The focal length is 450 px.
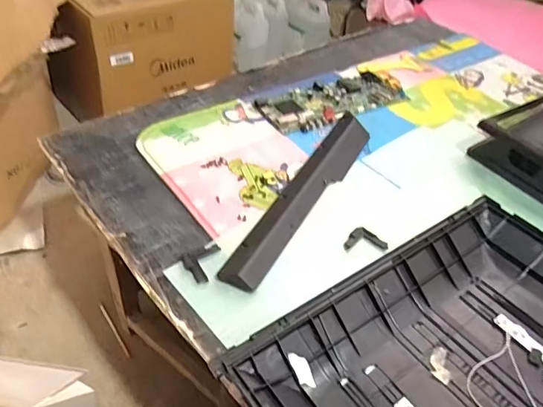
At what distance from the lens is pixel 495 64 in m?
0.944

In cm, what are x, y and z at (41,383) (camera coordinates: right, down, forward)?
(-19.7, 15.4, 38.3)

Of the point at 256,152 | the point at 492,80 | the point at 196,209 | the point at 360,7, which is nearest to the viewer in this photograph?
the point at 196,209

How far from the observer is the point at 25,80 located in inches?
29.05

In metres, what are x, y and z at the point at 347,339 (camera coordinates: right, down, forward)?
(0.077, 0.137, 0.451)

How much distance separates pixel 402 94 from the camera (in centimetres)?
82.3

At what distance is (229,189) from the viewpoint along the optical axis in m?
0.601

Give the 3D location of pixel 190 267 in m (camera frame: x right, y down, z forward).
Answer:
(-0.092, 0.072, 0.508)

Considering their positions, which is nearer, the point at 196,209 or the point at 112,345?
the point at 196,209

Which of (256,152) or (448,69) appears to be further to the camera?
(448,69)

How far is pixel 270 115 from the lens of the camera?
28.49 inches

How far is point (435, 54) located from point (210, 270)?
28.99 inches

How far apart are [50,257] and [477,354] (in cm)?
73.7

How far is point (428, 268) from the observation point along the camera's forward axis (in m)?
0.518

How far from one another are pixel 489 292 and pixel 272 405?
0.298 metres

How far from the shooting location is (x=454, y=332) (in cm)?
47.7

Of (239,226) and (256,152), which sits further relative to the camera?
(256,152)

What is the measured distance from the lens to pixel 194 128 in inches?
27.40

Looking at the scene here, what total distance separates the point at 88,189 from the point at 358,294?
367mm

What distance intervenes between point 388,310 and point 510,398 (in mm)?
136

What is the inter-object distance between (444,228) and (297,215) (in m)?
0.180

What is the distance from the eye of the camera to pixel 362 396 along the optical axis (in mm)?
419

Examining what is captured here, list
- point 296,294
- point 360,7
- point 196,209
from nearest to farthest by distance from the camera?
1. point 296,294
2. point 196,209
3. point 360,7
